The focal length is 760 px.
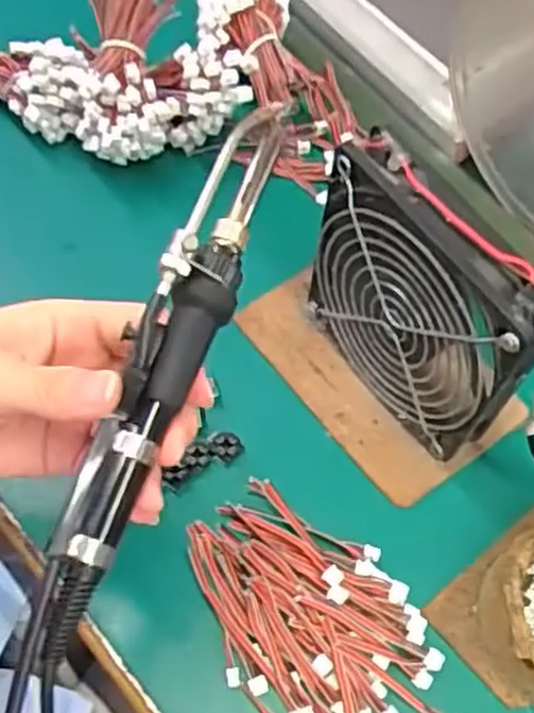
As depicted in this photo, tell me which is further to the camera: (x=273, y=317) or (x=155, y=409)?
(x=273, y=317)

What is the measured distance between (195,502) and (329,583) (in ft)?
0.269

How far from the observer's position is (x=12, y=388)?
26.1 centimetres

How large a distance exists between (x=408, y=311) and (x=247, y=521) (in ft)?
0.412

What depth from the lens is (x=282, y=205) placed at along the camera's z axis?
488mm

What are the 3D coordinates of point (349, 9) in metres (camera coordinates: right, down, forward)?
(0.055, -0.222, 0.551)

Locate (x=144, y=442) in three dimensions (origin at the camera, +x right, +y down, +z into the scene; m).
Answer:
(-0.041, 0.029, 0.252)

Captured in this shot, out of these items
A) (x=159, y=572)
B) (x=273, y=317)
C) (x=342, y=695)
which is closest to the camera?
(x=342, y=695)

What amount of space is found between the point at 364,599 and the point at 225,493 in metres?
0.091

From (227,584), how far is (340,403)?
0.118 meters

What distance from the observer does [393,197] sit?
332mm

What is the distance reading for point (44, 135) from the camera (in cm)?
48.6

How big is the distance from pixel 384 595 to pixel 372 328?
131mm

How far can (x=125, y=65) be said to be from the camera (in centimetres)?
45.5

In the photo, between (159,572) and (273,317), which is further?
(273,317)

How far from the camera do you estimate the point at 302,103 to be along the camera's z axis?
0.503 m

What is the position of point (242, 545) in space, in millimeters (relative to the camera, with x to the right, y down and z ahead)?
(-12, 94, 366)

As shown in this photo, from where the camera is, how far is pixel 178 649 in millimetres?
364

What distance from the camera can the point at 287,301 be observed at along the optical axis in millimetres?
446

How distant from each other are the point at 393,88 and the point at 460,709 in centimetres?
38.7

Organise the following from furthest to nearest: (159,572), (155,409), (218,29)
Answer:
(218,29)
(159,572)
(155,409)

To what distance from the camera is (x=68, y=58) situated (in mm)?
477
